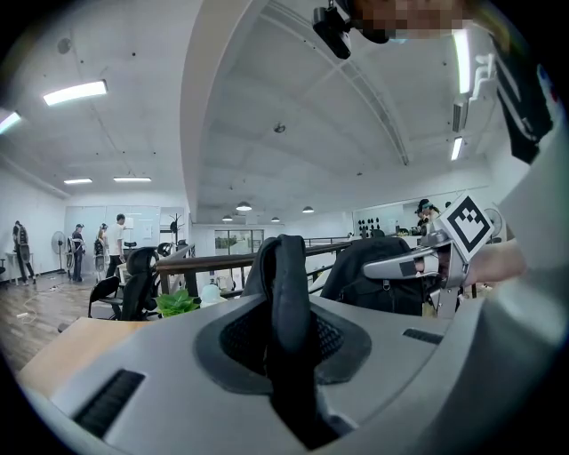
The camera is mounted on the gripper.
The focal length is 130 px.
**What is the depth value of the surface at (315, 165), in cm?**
About 465.1 cm

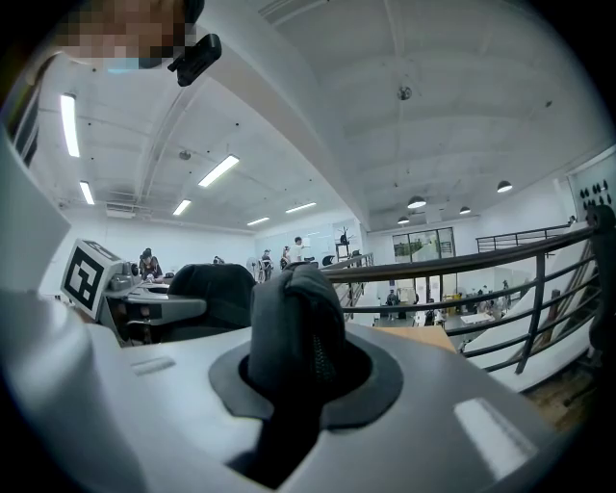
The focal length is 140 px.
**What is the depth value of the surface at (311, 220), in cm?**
About 582.6 cm

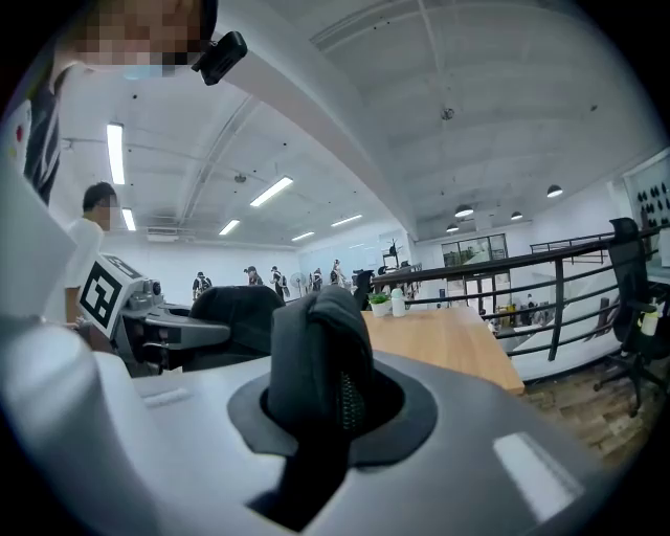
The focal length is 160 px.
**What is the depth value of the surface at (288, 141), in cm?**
About 250.7 cm

